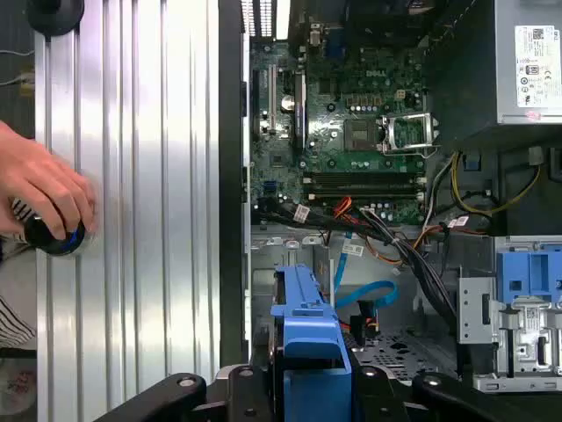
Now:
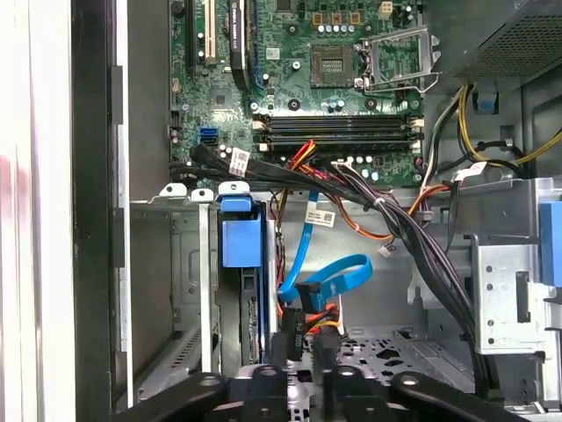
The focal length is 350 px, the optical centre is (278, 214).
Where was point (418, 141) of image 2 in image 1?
[422, 192]
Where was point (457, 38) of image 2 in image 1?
[451, 126]
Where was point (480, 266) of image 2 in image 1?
[460, 290]
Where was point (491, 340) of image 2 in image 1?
[466, 335]
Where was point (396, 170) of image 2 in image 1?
[405, 213]
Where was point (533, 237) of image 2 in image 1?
[493, 272]
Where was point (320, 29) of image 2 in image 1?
[352, 108]
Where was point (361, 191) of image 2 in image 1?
[382, 232]
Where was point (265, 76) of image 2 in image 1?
[312, 143]
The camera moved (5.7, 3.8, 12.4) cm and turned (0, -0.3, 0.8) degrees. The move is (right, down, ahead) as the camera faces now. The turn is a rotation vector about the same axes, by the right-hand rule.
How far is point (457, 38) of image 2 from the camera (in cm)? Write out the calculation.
Match in image 1: (451, 126)
Lens distortion: small
Without the rotation = (451, 126) rotated by (0, 0.3, -0.8) degrees = (452, 123)
Parallax in y = 123 - 38 = 85 px
Pixels from centre = 123 - 214 = -91 px
Depth = (focal length * move down - pixels from centre * move ahead) / parallax = (350 * 3.8 - (-91) * 12.4) / 85 = (1330 - (-1128.4)) / 85 = 2458.4 / 85 = 28.9 cm
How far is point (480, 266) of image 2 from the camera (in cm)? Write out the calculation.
Match in image 1: (460, 290)
Lens distortion: small
Without the rotation = (460, 290) rotated by (0, 0.3, -0.8) degrees = (463, 288)
Parallax in y = 288 - 266 = 22 px
Pixels from centre = 288 - 214 = 74 px
Depth = (focal length * move down - pixels from centre * move ahead) / parallax = (350 * 3.8 - 74 * 12.4) / 22 = (1330 - 917.6) / 22 = 412.4 / 22 = 18.7 cm
